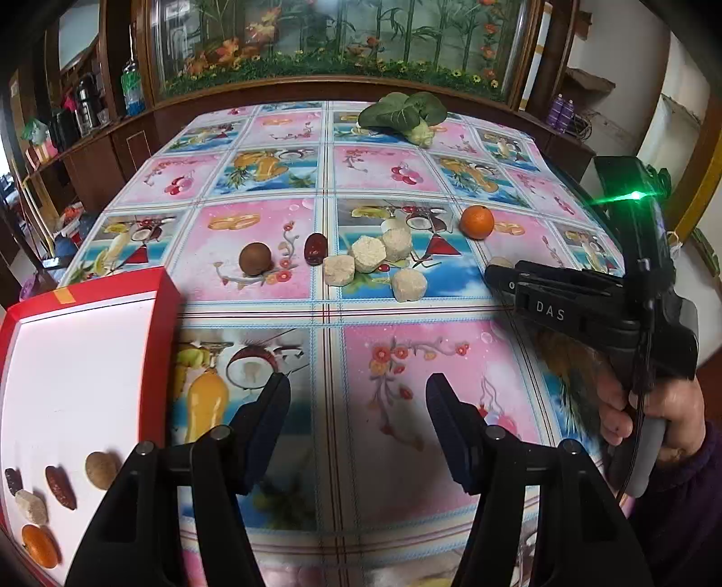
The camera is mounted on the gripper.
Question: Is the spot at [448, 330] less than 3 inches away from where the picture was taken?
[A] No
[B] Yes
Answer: A

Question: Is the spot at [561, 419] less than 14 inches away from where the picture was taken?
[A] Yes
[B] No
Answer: A

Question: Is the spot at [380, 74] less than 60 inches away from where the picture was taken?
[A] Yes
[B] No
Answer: A

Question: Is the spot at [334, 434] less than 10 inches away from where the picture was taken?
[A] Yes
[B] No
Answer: A

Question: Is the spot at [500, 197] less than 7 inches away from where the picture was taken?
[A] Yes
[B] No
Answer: B

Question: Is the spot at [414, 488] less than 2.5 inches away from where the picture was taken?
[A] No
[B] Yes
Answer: A

